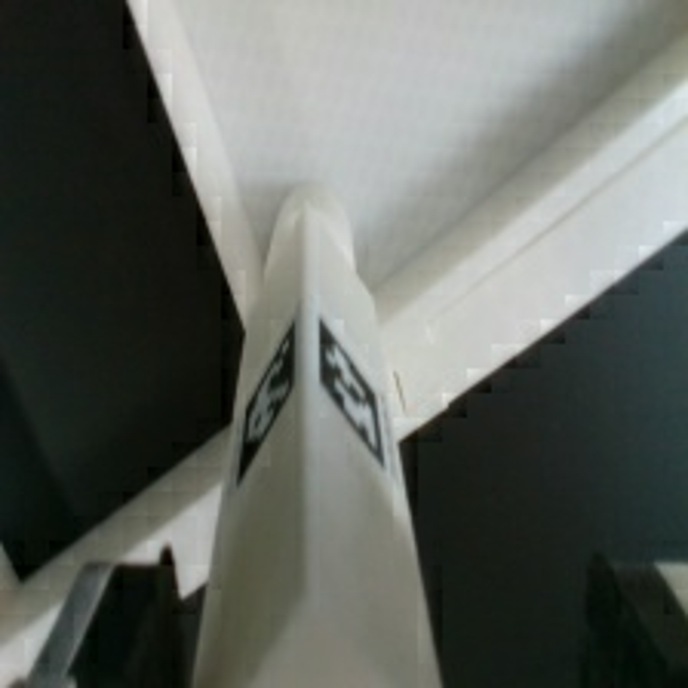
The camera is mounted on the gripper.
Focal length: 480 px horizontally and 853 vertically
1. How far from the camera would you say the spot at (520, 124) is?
19.1 centimetres
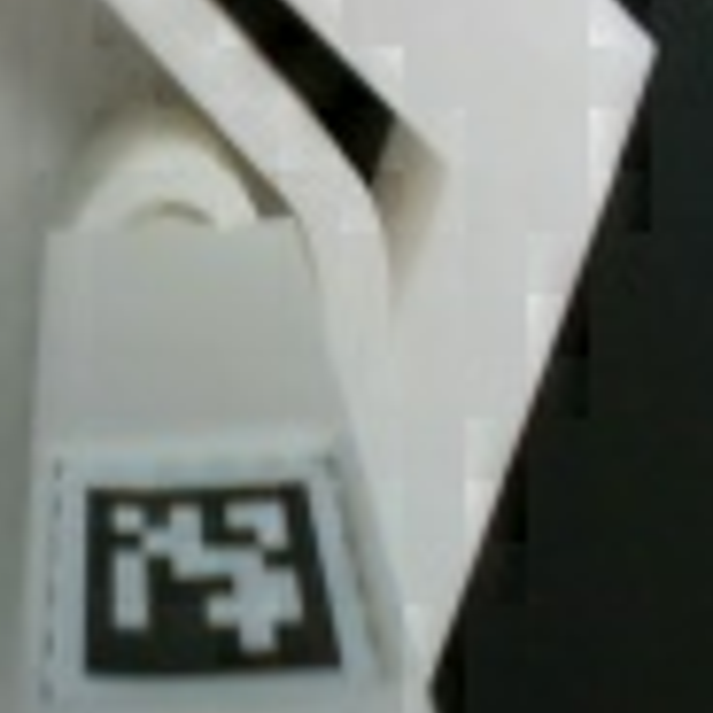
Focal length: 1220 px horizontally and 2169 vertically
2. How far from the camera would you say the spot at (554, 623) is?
20.8 centimetres
